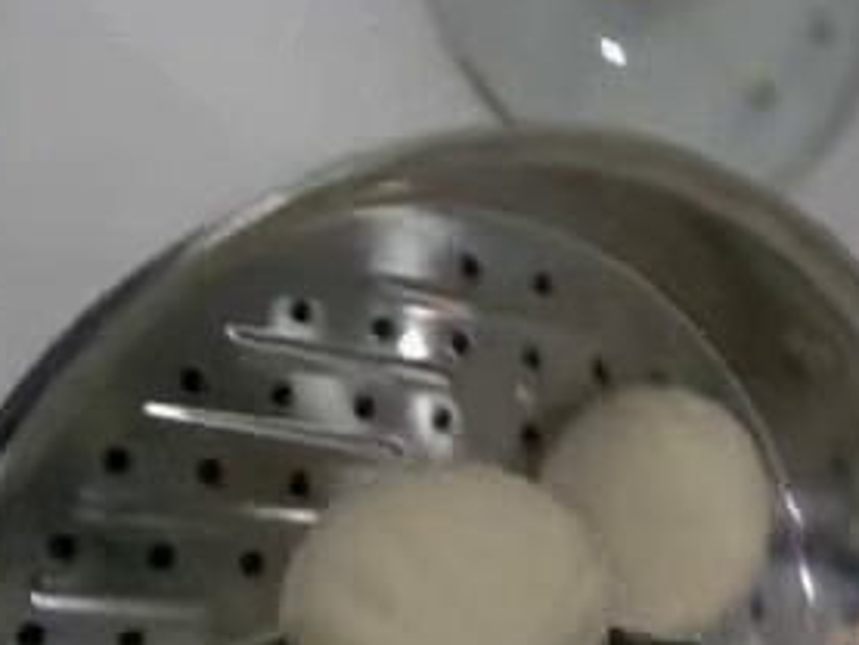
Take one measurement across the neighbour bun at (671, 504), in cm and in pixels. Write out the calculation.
Physical size: about 7.1 cm
Endpoints: (610, 391), (728, 609)
Size in the image = sqrt((728 - 610)^2 + (609 - 391)^2) = 248 px
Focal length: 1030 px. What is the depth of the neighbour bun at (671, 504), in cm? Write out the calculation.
Distance = focal length * physical size / size in the image = 1030 * 7.1 / 248 = 29.5 cm
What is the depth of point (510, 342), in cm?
30.6
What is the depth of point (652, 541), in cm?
28.3
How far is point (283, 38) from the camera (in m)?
0.432
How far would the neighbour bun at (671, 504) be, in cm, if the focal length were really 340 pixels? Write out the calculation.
Distance = focal length * physical size / size in the image = 340 * 7.1 / 248 = 9.7 cm
